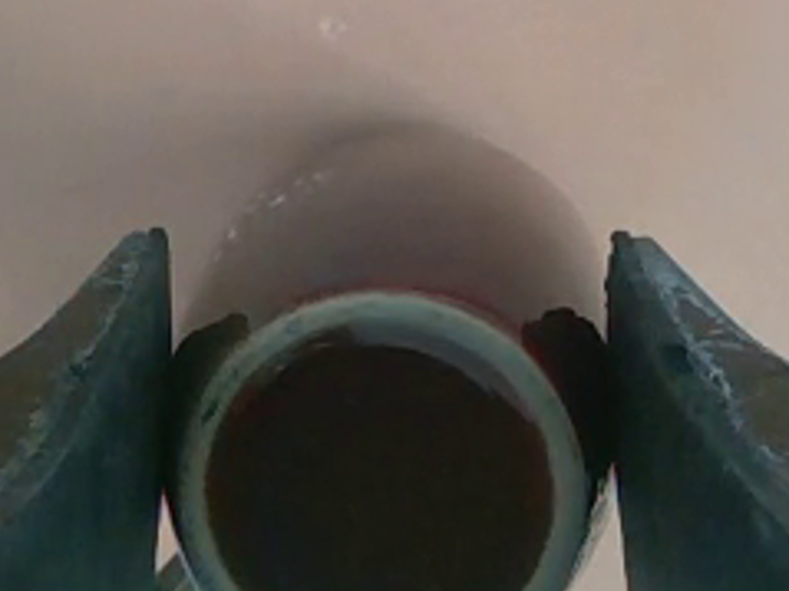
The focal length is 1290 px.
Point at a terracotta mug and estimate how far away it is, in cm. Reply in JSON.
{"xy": [387, 467], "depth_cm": 12.2}
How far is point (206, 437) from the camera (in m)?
0.12
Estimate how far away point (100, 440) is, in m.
0.10
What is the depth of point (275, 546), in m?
0.12
